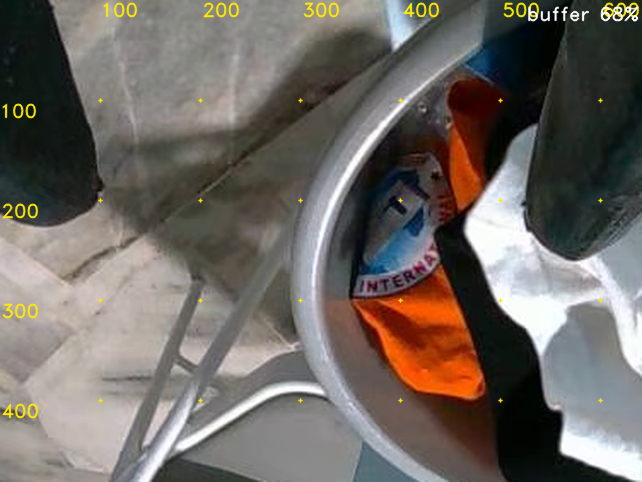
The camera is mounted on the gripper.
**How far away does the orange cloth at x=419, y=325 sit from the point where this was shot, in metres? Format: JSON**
{"estimate_m": 0.342}

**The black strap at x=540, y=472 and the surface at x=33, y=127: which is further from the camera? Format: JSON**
{"estimate": "black strap at x=540, y=472"}

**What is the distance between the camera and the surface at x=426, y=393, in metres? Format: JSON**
{"estimate_m": 0.389}

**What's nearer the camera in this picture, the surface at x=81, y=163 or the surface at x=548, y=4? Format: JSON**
{"estimate": "surface at x=81, y=163"}

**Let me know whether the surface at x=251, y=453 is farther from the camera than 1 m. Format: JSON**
{"estimate": false}

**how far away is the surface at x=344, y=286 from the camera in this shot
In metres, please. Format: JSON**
{"estimate_m": 0.342}

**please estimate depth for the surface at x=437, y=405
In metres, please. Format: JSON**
{"estimate_m": 0.390}

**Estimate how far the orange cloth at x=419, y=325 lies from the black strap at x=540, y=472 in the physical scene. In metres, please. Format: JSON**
{"estimate_m": 0.092}

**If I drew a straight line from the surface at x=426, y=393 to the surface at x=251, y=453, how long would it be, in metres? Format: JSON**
{"estimate_m": 0.378}

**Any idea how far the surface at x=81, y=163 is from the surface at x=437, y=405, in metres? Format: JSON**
{"estimate_m": 0.323}

